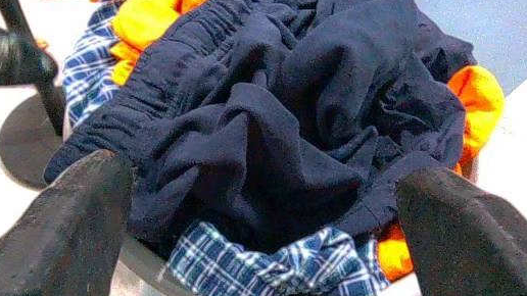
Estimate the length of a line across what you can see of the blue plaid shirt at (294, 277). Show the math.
Actual size ≈ 13.2 cm
Endpoints: (170, 272), (388, 281)
Size in pixels = √((388 − 170)² + (281 − 272)²) = 218 px
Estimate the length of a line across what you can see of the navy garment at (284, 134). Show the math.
Actual size ≈ 20.3 cm
Endpoints: (167, 33), (386, 223)
Size in pixels = √((386 − 167)² + (223 − 33)²) = 290 px
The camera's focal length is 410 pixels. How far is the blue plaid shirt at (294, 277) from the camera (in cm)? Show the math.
Depth = focal length × actual size / size in pixels = 410 × 13.2 / 218 = 24.8 cm
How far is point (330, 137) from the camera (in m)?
0.284
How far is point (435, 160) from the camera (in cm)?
28.7
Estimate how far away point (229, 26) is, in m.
0.320
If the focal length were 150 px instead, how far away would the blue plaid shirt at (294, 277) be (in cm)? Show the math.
Depth = focal length × actual size / size in pixels = 150 × 13.2 / 218 = 9.1 cm
